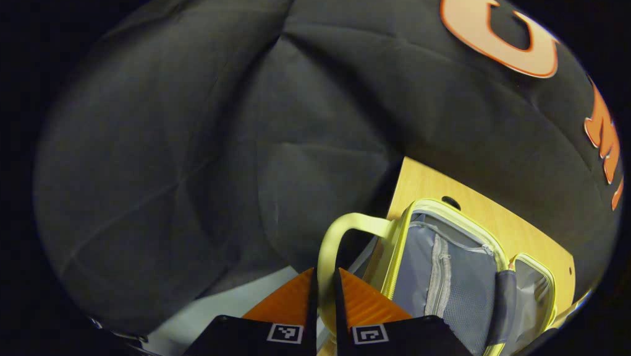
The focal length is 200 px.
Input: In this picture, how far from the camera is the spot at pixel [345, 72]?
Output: 37.7 centimetres, roughly.
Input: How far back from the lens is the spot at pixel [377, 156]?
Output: I'd say 50.3 centimetres.
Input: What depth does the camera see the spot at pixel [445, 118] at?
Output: It's about 35.3 centimetres away.
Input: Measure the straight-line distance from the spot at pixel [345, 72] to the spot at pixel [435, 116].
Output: Looks like 22.7 centimetres.
